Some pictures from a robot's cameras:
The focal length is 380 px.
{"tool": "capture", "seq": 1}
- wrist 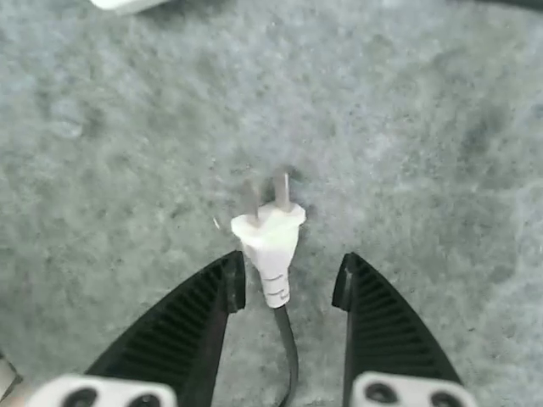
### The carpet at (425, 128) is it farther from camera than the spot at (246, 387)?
No

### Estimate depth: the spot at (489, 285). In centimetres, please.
Approximately 17.1cm.

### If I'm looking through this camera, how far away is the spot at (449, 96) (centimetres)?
It's roughly 13.4cm from the lens.

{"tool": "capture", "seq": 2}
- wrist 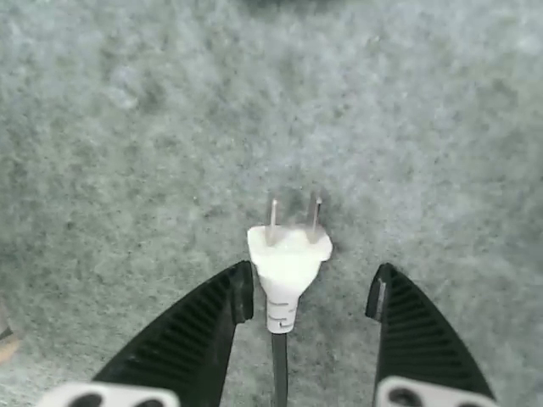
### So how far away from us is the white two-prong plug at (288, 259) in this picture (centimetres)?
The white two-prong plug at (288, 259) sits about 12.7cm away.

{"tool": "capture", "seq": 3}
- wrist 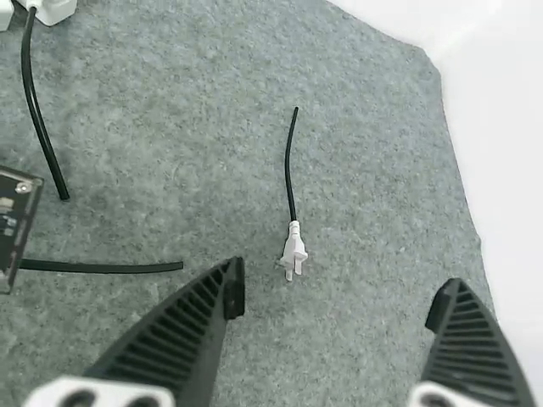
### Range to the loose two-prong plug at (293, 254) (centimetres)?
I'd say 31.6cm.

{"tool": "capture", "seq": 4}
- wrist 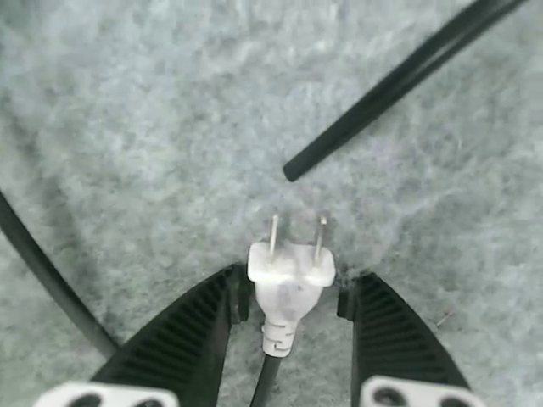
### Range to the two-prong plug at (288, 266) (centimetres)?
11.3cm.

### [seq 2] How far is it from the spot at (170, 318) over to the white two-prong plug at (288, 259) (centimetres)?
~4.3cm

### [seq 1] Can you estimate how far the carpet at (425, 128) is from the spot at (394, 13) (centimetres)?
Close to 4.0cm.

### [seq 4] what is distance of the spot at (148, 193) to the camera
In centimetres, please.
10.5cm from the camera.

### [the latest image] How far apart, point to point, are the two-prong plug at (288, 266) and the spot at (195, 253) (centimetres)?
Close to 2.8cm.

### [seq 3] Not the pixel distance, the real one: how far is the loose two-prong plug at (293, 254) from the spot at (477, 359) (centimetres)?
Just about 23.2cm.

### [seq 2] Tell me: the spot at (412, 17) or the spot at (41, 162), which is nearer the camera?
The spot at (412, 17).

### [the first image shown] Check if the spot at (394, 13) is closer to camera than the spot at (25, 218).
Yes

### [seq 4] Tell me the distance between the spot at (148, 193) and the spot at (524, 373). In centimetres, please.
The distance is about 16.3cm.

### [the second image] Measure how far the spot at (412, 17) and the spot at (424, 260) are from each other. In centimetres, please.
That's roughly 7.7cm.

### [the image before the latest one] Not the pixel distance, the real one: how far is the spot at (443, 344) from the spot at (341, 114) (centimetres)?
I get 36.5cm.

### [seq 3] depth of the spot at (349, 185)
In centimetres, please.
Close to 40.0cm.

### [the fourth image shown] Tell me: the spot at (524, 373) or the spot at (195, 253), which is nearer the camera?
Closer: the spot at (195, 253)

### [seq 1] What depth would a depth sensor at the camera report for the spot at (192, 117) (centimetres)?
It's 13.1cm away.

